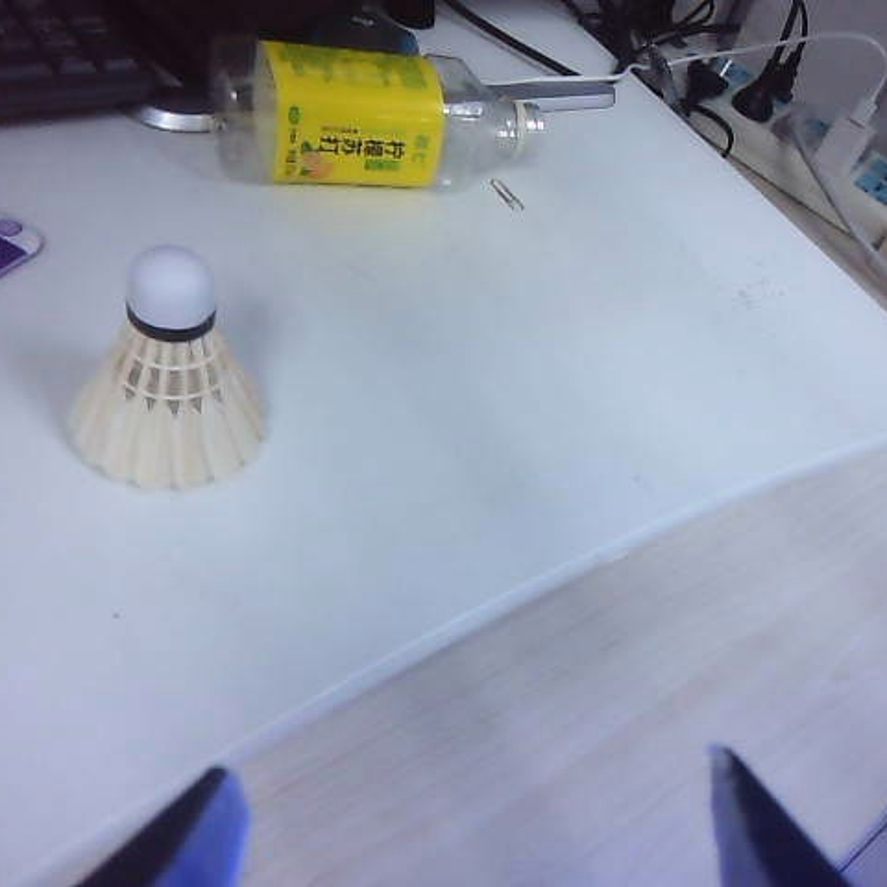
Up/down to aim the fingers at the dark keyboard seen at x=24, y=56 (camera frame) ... Up
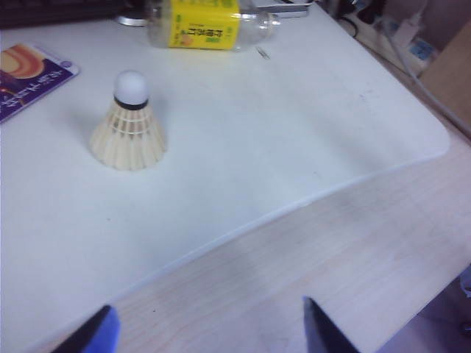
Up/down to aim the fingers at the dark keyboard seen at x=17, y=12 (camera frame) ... Up
